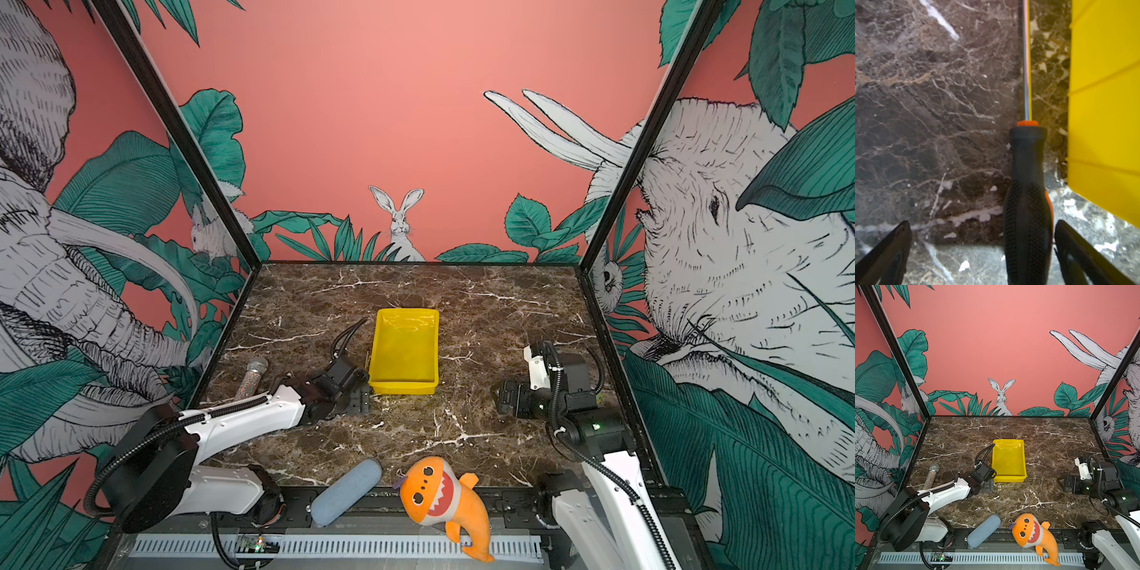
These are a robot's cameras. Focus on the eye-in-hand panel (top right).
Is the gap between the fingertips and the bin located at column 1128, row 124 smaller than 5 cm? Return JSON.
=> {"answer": false}
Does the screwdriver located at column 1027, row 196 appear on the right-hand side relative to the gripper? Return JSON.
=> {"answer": true}
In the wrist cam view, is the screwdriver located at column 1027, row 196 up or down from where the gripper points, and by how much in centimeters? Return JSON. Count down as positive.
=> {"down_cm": -1.9}
